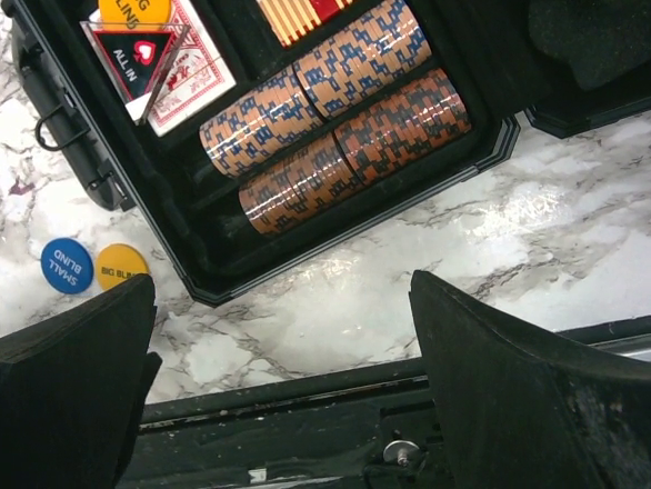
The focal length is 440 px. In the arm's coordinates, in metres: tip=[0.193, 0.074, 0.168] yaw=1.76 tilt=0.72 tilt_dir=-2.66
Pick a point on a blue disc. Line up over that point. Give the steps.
Blue disc: at (67, 263)
Spot straight below the gripper: (337, 222)
Error right in the picture ≈ -0.230 m
Error up in the picture ≈ -0.049 m
Picture right, in the arm's axes = (cos(yaw), sin(yaw)) = (cos(1.76), sin(1.76)) = (-0.188, 0.982)
Picture up, in the arm's axes = (-sin(yaw), cos(yaw)) = (-0.982, -0.188)
Move = error right × picture right + error up × picture up = -0.230 × (-0.188, 0.982) + (-0.049) × (-0.982, -0.188) = (0.091, -0.217) m
Goal = tip + move = (0.193, 0.074) + (0.091, -0.217) = (0.284, -0.143) m
Distance to move = √(0.091² + (-0.217)²) = 0.235 m
Already lined up (within 0.02 m)? 0.235 ≥ 0.02, so no
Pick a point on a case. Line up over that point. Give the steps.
Case: at (469, 8)
Spot straight below the gripper: (337, 222)
Error right in the picture ≈ 0.066 m
Error up in the picture ≈ 0.106 m
Picture right, in the arm's axes = (cos(yaw), sin(yaw)) = (cos(1.76), sin(1.76)) = (-0.188, 0.982)
Picture up, in the arm's axes = (-sin(yaw), cos(yaw)) = (-0.982, -0.188)
Move = error right × picture right + error up × picture up = 0.066 × (-0.188, 0.982) + 0.106 × (-0.982, -0.188) = (-0.116, 0.045) m
Goal = tip + move = (0.193, 0.074) + (-0.116, 0.045) = (0.077, 0.119) m
Distance to move = √((-0.116)² + 0.045²) = 0.124 m
Already lined up (within 0.02 m)? 0.124 ≥ 0.02, so no
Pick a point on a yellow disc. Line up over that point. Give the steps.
Yellow disc: at (119, 261)
Spot straight below the gripper: (337, 222)
Error right in the picture ≈ -0.182 m
Error up in the picture ≈ -0.045 m
Picture right, in the arm's axes = (cos(yaw), sin(yaw)) = (cos(1.76), sin(1.76)) = (-0.188, 0.982)
Picture up, in the arm's axes = (-sin(yaw), cos(yaw)) = (-0.982, -0.188)
Move = error right × picture right + error up × picture up = -0.182 × (-0.188, 0.982) + (-0.045) × (-0.982, -0.188) = (0.078, -0.170) m
Goal = tip + move = (0.193, 0.074) + (0.078, -0.170) = (0.271, -0.096) m
Distance to move = √(0.078² + (-0.170)²) = 0.187 m
Already lined up (within 0.02 m)? 0.187 ≥ 0.02, so no
